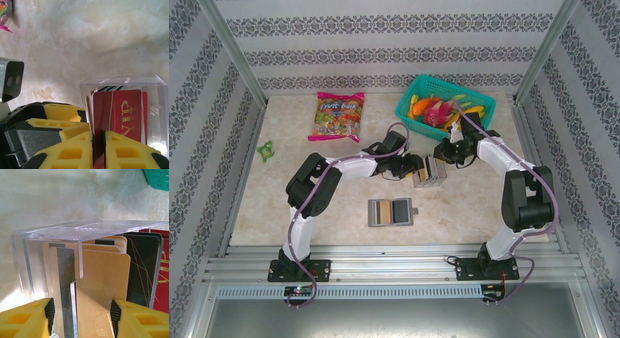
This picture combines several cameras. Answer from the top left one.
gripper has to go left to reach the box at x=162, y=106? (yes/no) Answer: no
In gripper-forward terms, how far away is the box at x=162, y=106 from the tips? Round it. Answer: 6 cm
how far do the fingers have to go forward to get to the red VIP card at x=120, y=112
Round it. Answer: 2 cm
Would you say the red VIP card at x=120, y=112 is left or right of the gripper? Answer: right
